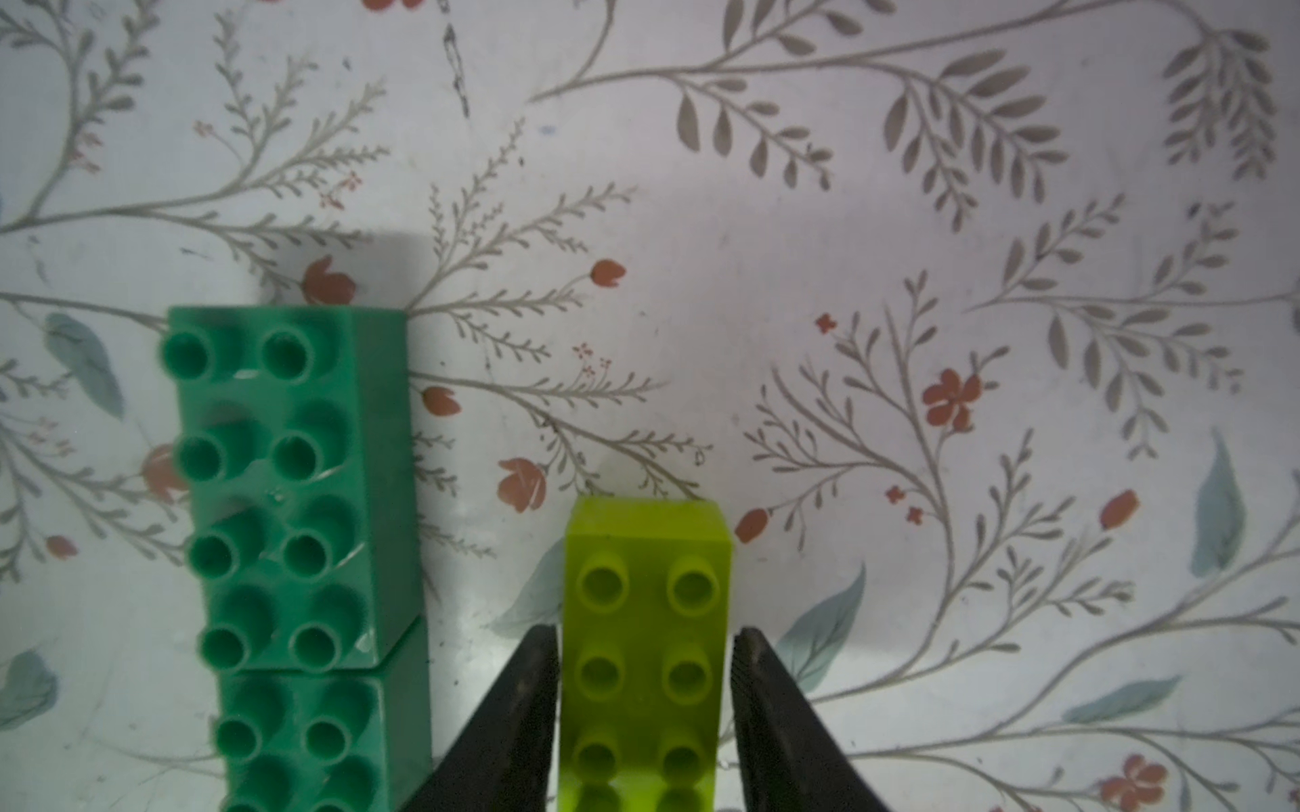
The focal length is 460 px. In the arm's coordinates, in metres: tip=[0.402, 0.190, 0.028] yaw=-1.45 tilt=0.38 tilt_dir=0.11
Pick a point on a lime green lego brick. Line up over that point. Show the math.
Lime green lego brick: pixel (646, 556)
Going straight down, the gripper lands at: (648, 656)
Offset right in the picture ≈ 0.000 m
Offset up in the picture ≈ 0.025 m
Picture right, in the arm's axes = (cos(yaw), sin(yaw)) = (cos(-1.45), sin(-1.45)) = (0.121, -0.993)
Picture up, in the arm's axes = (-sin(yaw), cos(yaw)) = (0.993, 0.121)
Move = offset right × picture right + offset up × picture up = 0.000 × (0.121, -0.993) + 0.025 × (0.993, 0.121) = (0.025, 0.003) m
New position = tip + move = (0.402, 0.190) + (0.025, 0.003) = (0.427, 0.193) m
Length of the move = √(0.025² + 0.003²) = 0.025 m
Lined up before moving (within 0.02 m)? 0.025 ≥ 0.02, so no
